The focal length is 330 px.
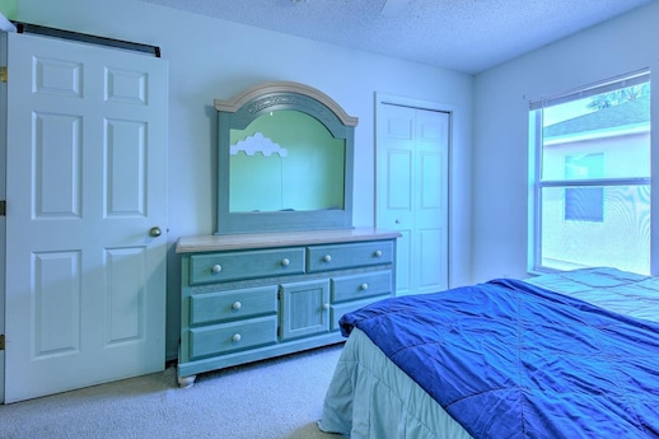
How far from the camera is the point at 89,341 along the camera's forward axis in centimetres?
220

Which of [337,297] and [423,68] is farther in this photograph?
[423,68]

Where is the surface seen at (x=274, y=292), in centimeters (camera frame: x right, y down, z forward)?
(-37, 50, 234)

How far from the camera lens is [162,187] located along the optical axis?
7.59 ft

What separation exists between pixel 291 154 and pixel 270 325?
138cm

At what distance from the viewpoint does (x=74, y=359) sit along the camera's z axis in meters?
2.17

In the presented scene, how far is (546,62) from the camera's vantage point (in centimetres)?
281

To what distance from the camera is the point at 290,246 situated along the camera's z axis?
7.78ft

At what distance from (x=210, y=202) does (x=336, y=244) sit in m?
1.04

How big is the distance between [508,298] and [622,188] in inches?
66.8

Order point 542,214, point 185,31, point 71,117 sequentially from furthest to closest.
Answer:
1. point 542,214
2. point 185,31
3. point 71,117

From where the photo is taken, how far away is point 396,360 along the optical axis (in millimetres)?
1165

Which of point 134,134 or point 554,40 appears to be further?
point 554,40

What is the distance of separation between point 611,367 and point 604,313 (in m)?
0.56

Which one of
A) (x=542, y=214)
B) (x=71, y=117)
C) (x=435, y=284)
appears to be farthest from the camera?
(x=435, y=284)

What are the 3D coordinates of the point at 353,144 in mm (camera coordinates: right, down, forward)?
(232, -701, 3045)

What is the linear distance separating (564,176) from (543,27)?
1.26 metres

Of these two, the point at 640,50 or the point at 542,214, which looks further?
the point at 542,214

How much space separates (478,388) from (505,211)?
283 centimetres

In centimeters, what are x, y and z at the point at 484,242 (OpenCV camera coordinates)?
(173, 25, 355)

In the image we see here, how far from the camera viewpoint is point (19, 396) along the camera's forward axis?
207 centimetres

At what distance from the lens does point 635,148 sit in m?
2.26

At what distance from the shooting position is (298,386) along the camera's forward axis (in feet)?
7.01
